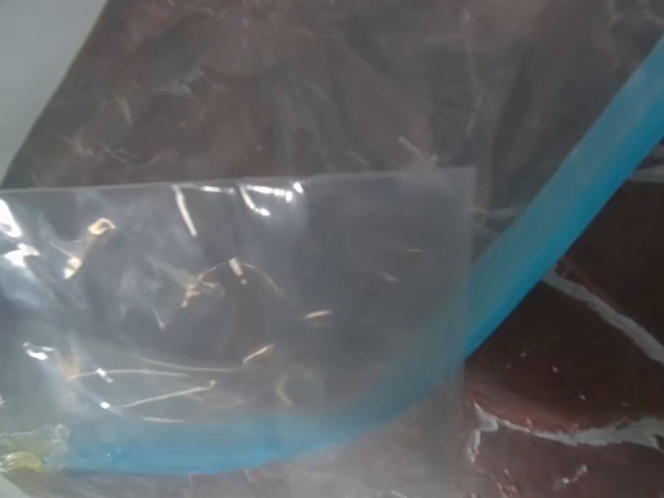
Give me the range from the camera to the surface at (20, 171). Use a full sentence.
The surface at (20, 171) sits 0.158 m from the camera.
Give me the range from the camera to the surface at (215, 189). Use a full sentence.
The surface at (215, 189) sits 0.142 m from the camera.
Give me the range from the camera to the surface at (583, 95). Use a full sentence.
The surface at (583, 95) sits 0.120 m from the camera.
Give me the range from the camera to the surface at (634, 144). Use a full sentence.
The surface at (634, 144) sits 0.118 m from the camera.
